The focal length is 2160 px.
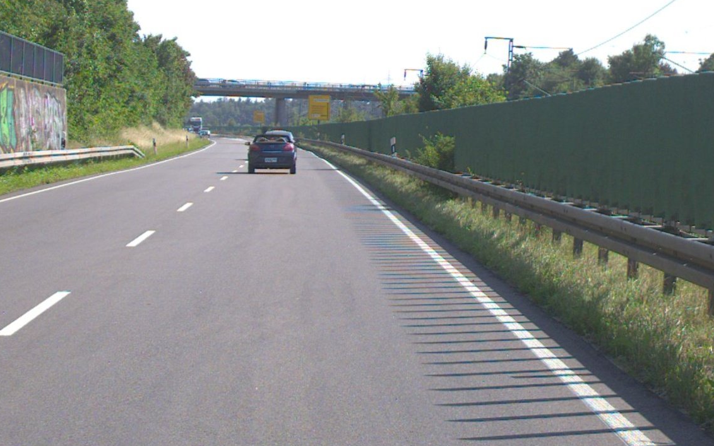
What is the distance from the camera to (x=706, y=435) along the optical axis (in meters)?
11.1

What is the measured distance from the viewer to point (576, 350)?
1526cm

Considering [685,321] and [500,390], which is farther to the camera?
[685,321]

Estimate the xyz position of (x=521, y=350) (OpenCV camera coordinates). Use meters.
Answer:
(1.15, 0.89, 15.17)

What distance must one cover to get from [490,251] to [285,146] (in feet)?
149

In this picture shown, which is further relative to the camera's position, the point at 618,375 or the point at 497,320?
the point at 497,320

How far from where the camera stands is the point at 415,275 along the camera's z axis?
74.3 ft

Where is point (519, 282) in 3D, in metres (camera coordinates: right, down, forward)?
(1.64, 0.59, 21.87)

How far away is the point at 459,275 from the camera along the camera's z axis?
22.8 meters

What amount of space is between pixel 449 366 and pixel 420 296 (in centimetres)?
566

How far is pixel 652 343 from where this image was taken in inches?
589

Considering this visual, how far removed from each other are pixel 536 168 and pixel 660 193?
10.8m

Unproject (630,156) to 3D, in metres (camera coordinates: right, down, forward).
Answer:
(2.67, -0.64, 21.15)

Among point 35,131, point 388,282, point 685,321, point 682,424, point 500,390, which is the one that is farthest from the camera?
point 35,131

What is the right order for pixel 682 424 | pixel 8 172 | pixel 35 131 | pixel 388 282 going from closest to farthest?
1. pixel 682 424
2. pixel 388 282
3. pixel 8 172
4. pixel 35 131

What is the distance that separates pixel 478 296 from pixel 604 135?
405 cm

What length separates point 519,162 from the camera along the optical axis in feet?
108

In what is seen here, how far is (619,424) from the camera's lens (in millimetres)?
11403

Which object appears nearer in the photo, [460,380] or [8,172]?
[460,380]

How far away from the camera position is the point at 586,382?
13.3 meters

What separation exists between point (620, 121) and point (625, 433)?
36.5 feet

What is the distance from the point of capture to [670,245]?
55.1 feet

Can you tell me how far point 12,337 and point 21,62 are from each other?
40.0m
